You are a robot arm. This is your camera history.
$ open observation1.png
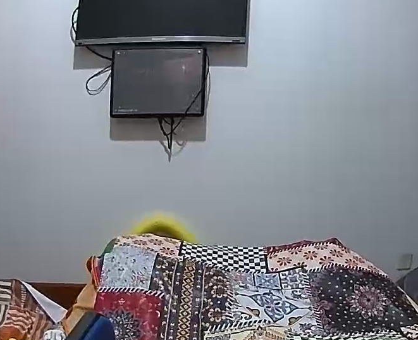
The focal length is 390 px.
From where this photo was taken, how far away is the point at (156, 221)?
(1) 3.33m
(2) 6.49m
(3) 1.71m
(3)
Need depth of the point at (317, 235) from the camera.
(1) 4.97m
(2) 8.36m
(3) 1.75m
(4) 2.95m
(3)
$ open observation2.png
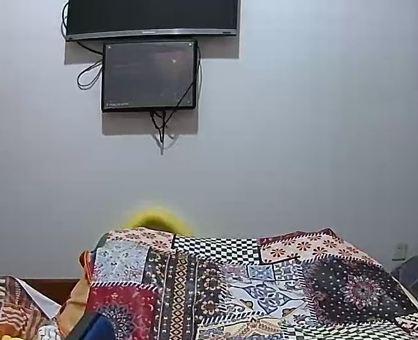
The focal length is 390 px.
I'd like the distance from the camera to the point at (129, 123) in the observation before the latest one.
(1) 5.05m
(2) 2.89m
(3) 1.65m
(3)
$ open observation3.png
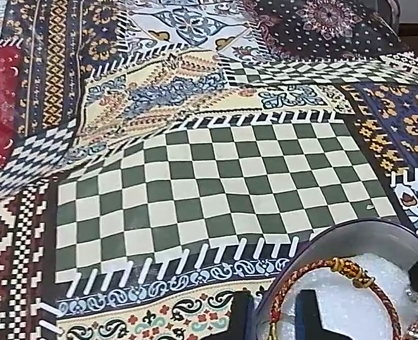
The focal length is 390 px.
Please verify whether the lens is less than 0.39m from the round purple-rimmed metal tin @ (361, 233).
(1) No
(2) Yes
(2)
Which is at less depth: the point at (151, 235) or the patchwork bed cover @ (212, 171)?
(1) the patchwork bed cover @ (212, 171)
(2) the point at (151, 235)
(2)
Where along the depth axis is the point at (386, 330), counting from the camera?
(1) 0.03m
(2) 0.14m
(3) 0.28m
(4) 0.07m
(2)
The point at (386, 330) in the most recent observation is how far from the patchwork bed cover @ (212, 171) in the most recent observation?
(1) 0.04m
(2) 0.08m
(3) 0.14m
(3)
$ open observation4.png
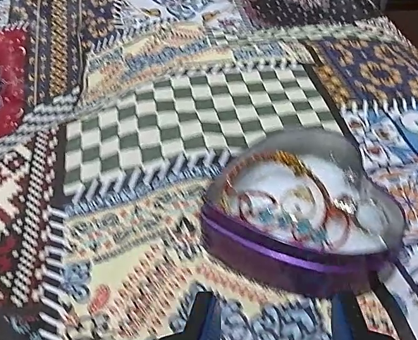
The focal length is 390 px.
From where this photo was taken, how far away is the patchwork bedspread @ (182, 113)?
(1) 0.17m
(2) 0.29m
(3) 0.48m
(2)
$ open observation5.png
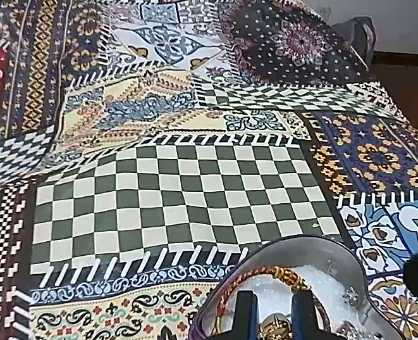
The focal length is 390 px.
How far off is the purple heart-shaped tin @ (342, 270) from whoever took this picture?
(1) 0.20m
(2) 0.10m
(1)
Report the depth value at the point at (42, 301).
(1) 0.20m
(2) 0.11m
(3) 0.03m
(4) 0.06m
(1)
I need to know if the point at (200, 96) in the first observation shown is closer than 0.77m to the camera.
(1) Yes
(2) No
(2)
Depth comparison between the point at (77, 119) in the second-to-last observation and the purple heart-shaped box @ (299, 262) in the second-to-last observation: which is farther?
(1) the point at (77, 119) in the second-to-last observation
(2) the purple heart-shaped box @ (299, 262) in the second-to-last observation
(1)
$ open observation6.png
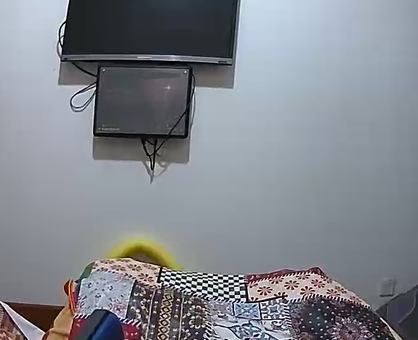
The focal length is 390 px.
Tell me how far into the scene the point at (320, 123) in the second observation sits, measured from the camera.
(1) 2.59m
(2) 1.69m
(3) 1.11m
(2)
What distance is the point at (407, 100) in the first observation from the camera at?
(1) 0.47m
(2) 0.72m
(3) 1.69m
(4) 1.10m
(3)
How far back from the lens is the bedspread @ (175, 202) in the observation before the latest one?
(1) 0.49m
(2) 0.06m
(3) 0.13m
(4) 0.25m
(4)
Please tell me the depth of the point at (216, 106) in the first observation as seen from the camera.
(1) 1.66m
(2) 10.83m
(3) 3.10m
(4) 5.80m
(1)
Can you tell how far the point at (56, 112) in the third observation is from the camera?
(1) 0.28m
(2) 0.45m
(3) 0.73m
(2)
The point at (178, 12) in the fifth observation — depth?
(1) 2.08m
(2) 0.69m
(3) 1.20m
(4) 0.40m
(2)
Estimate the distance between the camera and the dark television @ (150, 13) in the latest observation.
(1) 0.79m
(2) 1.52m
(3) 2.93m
(2)
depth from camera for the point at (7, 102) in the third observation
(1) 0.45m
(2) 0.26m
(1)
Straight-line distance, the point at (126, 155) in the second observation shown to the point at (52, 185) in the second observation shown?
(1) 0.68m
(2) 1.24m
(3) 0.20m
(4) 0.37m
(4)
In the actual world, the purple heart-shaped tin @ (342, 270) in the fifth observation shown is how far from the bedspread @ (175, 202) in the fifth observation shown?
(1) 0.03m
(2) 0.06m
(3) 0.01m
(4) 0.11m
(4)
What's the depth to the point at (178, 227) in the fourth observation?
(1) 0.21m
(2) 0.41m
(1)
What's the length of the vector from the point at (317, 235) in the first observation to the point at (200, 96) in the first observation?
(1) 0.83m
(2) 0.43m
(1)
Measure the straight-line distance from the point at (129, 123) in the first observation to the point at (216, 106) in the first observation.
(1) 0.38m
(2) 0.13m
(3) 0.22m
(1)
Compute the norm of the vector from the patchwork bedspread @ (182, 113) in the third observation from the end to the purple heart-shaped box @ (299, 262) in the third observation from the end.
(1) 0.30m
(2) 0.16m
(2)
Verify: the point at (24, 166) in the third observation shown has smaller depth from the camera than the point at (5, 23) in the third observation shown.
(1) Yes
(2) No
(1)
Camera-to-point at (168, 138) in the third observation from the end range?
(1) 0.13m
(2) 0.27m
(2)
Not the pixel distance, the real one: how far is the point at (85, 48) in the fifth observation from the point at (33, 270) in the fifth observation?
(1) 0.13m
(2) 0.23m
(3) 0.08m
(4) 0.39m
(4)
